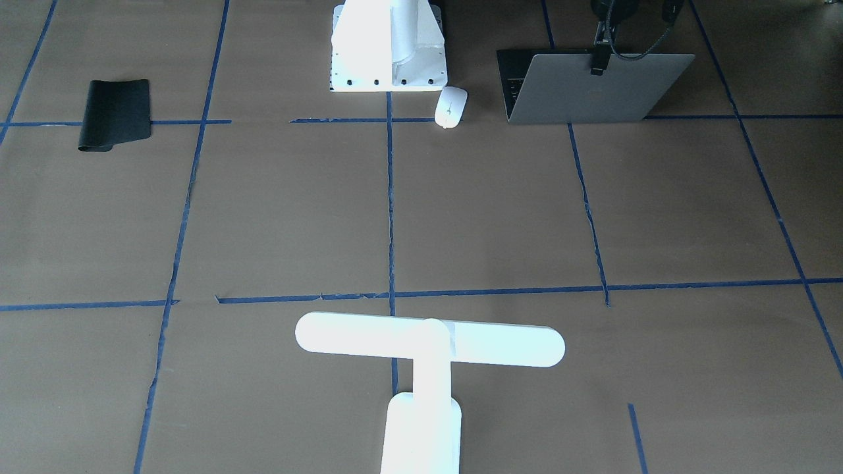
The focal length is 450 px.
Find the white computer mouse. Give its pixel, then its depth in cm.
(450, 105), 99.2 cm
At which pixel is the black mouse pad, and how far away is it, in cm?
(116, 111), 97.8 cm
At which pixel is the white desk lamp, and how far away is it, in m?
(422, 429), 0.423 m
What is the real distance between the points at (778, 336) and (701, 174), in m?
0.351
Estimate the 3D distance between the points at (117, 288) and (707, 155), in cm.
122.4
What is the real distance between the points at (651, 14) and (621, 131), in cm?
41.0
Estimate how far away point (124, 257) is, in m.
0.842
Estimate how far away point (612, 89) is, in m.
0.903
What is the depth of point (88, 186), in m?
0.900
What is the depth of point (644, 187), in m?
0.959
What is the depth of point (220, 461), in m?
0.714
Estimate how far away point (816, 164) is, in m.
1.006
